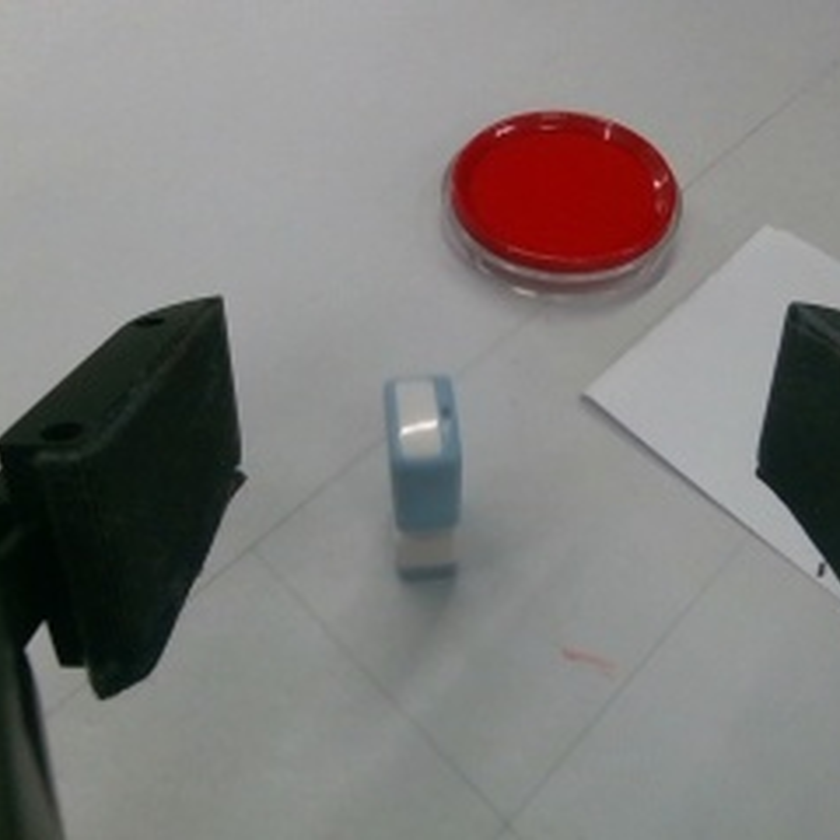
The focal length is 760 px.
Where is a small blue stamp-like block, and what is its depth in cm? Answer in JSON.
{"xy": [425, 474], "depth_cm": 14.9}
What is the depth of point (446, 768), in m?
0.170
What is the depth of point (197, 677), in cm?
18.0
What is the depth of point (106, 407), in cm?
7.9
